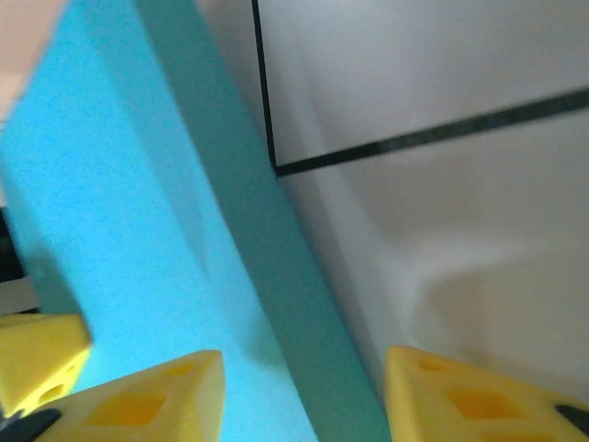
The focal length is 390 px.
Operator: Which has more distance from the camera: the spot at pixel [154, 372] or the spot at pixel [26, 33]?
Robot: the spot at pixel [26, 33]
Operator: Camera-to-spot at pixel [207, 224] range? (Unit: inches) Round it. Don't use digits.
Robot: four inches
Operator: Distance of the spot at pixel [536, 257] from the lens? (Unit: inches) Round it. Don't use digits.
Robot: three inches
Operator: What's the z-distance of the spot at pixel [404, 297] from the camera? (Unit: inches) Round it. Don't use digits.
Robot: four inches
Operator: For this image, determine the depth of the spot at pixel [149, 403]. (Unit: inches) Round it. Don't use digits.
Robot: three inches
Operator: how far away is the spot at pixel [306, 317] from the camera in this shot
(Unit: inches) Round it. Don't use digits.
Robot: four inches
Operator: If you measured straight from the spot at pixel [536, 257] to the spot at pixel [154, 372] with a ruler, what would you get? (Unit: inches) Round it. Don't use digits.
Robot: three inches
